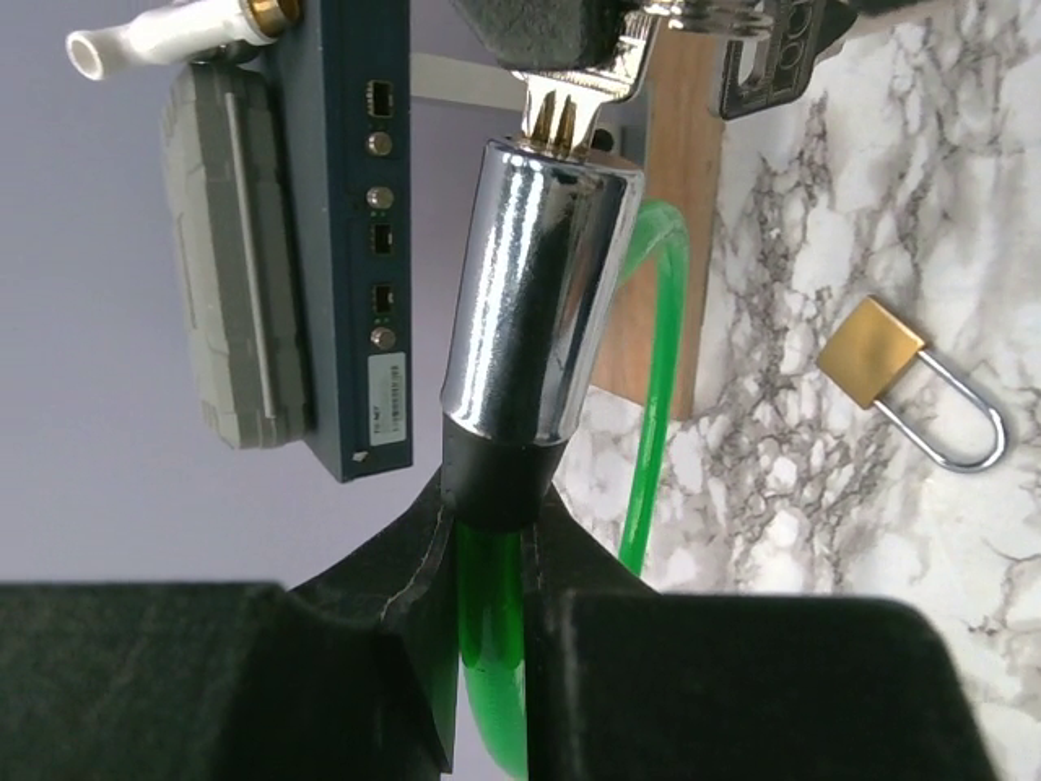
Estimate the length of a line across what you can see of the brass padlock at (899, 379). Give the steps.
True size ≈ 11.4 cm
Edges: (840, 326), (993, 464)
Apparent size = √((993 − 840)² + (464 − 326)²) = 206 px
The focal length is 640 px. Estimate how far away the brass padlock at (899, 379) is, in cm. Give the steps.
Distance = focal length × true size ÷ apparent size = 640 × 11.4 ÷ 206 = 35.4 cm
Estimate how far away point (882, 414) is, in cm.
39.9
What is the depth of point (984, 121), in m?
0.332
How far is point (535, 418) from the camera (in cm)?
9.3
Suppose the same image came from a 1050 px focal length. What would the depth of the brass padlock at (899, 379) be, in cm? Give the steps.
Distance = focal length × true size ÷ apparent size = 1050 × 11.4 ÷ 206 = 58.1 cm
